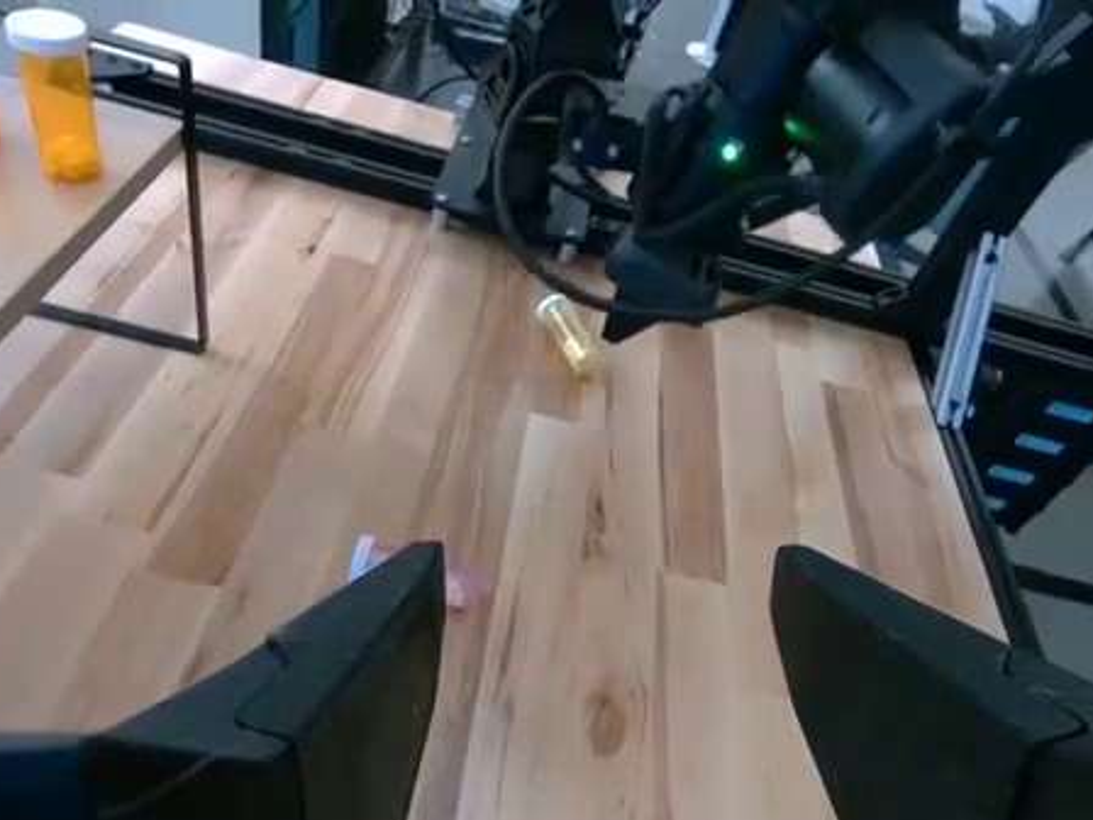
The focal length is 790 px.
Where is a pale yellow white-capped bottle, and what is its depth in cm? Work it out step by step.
Pixel: (576, 340)
Endpoints: (547, 299), (595, 373)
Size in the image = √((595 − 547)² + (373 − 299)²) = 88 px
True size ≈ 6.6 cm
Depth = focal length × true size ÷ size in the image = 790 × 6.6 ÷ 88 = 59.2 cm
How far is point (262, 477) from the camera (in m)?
0.432
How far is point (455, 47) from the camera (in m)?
2.396
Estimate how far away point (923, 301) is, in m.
0.656
